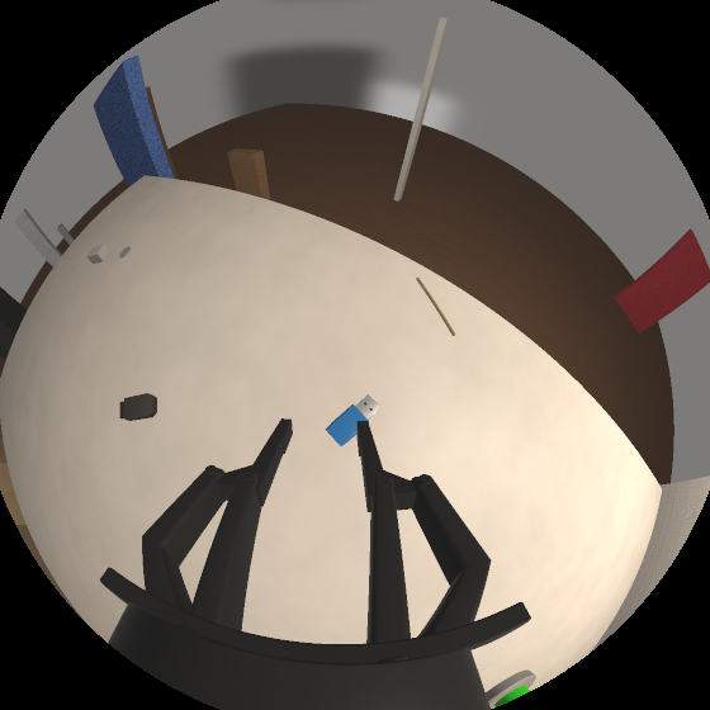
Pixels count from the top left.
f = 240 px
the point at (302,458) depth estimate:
140 mm.
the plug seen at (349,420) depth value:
145 mm.
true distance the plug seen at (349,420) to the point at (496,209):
2170 mm.
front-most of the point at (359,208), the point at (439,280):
The point at (439,280).
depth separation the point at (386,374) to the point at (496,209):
1298 mm.
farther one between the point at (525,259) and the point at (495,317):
The point at (525,259).
